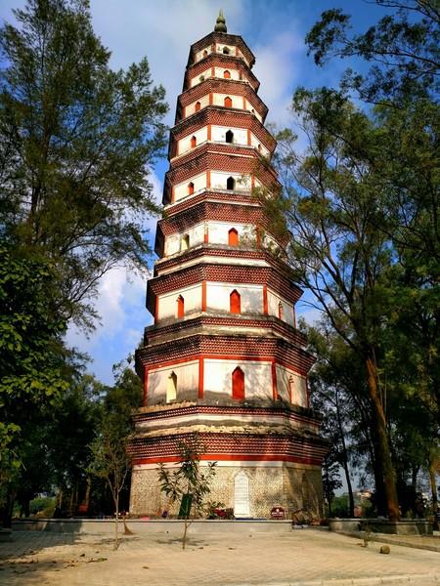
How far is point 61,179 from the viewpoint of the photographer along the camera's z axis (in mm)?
11477

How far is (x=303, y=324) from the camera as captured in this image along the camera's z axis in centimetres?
2459

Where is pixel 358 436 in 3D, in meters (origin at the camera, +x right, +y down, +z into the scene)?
(6.58, 6.81, 24.61)

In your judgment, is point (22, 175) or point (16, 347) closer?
point (16, 347)

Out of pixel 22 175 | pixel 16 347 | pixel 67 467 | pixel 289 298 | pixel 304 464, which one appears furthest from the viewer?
pixel 67 467

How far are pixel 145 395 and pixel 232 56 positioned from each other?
14.2 meters

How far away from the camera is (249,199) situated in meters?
18.0

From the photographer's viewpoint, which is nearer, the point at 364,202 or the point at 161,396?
the point at 364,202

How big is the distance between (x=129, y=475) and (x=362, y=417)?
10.4 m

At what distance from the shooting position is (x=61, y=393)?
26.9 ft

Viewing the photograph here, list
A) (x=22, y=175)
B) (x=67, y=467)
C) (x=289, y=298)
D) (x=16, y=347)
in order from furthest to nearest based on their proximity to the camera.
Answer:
(x=67, y=467)
(x=289, y=298)
(x=22, y=175)
(x=16, y=347)

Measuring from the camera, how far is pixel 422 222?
11977 mm

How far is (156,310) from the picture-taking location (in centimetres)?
1769

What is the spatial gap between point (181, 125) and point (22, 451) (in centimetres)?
1449

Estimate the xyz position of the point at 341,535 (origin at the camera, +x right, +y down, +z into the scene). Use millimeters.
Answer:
(2888, 5765, 12281)

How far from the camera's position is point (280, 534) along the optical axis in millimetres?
12109

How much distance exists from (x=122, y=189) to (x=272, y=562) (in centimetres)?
854

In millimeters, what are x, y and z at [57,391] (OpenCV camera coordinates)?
(-2462, 1486, 7828)

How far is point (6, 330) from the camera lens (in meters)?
7.56

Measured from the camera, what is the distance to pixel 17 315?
25.6 ft

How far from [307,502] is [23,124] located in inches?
491

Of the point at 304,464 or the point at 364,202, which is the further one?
the point at 304,464

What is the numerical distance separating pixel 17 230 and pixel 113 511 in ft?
45.9
